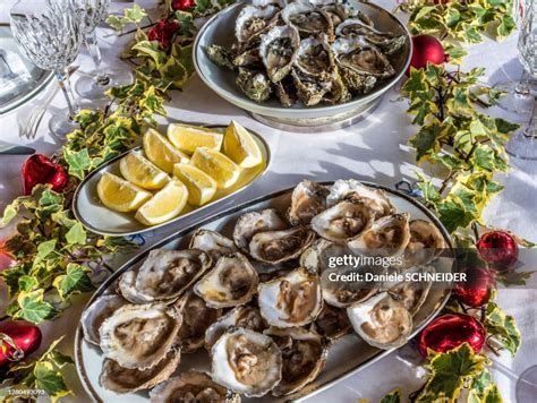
| the oyster near (163, 275) z-depth | 0.93 metres |
| the surface at (126, 234) z-depth | 0.99 metres |
| the glass stem near (96, 59) z-depth | 1.23 metres |
| the tray rim near (176, 219) z-depth | 0.99 metres |
| the red christmas bauble near (452, 334) z-depth | 0.88 metres |
| the sliced lemon near (163, 204) z-depth | 1.00 metres |
